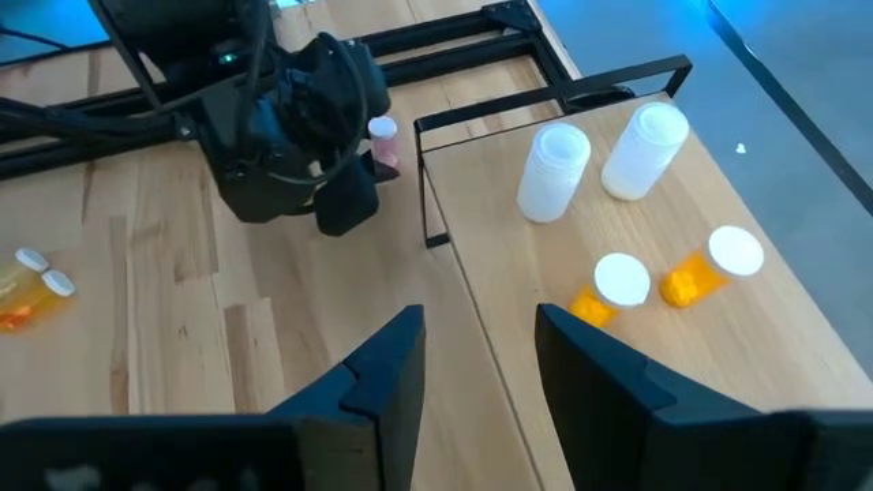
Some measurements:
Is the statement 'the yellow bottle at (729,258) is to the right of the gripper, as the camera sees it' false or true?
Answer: true
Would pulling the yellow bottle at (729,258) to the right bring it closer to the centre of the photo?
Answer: no
